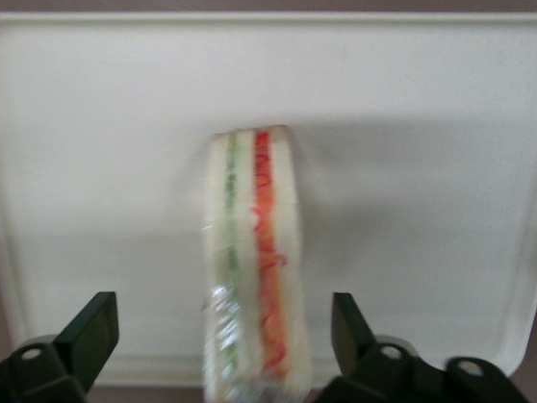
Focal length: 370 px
The gripper needs to line up with the cream tray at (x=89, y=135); what side-to-side move does that take? A rough figure will do. 0.09 metres to the left
Based on the wrist camera, what up or down move of the end effector aligns it with the cream tray? A rough figure will do. 0.07 metres up
Question for the scene: gripper goes 0.06 metres ahead in its facing direction — is the cream tray still beyond it? Yes or no? Yes
After a 0.048 metres push forward along its pointing axis, is the end effector still shy of the sandwich? Yes or no? No
left or right of the jaws: the sandwich Right
